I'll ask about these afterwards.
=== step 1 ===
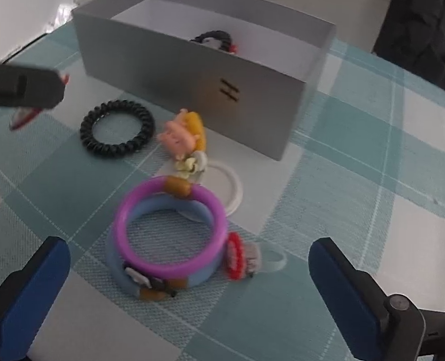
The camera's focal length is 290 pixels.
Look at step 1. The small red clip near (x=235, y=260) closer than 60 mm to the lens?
No.
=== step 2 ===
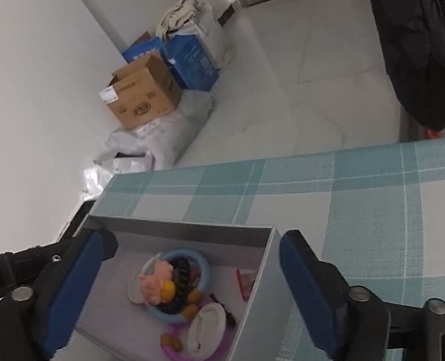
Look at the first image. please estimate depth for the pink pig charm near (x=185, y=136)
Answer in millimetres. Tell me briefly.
I'd say 165 mm.
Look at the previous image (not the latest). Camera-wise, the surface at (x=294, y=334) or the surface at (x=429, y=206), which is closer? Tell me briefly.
Looks like the surface at (x=294, y=334).
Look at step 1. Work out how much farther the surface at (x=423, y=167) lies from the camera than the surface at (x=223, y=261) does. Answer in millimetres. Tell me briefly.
The surface at (x=423, y=167) is farther by 53 mm.
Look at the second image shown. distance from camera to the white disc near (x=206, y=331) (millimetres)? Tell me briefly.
Its depth is about 174 mm.
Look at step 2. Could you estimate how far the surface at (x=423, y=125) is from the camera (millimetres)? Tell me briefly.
About 387 mm from the camera.
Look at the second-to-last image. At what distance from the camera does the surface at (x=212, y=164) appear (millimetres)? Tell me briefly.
178 mm, roughly.
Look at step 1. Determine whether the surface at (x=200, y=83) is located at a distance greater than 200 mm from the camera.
No.
